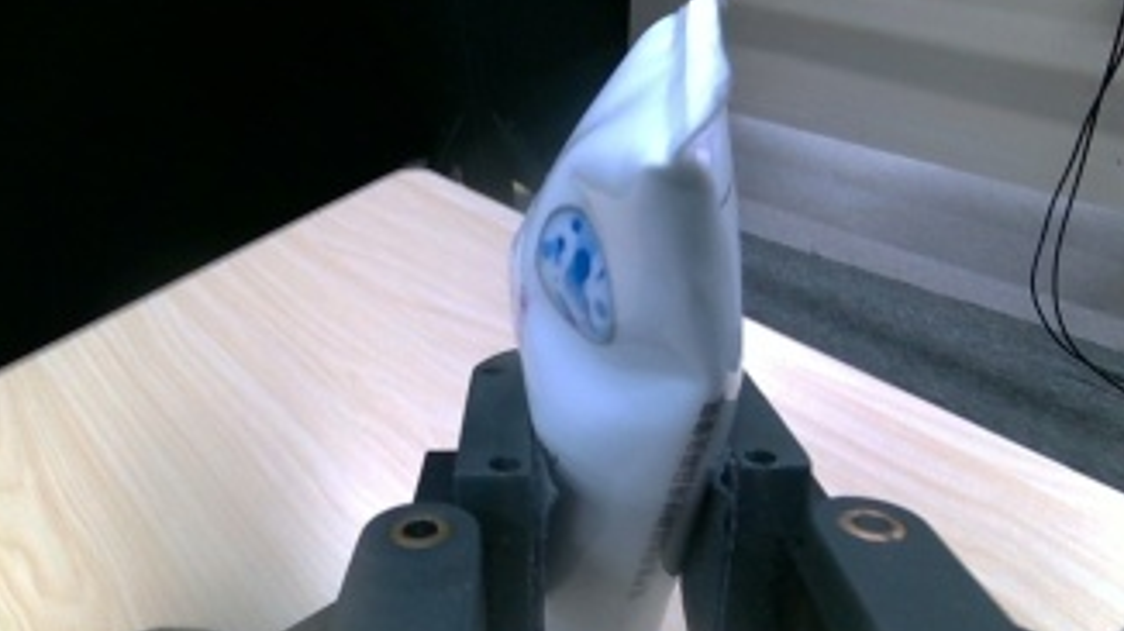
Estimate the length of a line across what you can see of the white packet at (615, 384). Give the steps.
Real span ≈ 2.3 cm
Edge pixels: (528, 386), (738, 382)
Span in the image = √((738 − 528)² + (386 − 382)²) = 210 px
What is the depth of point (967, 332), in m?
1.273
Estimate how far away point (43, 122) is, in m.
0.827
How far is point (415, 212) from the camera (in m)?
0.557
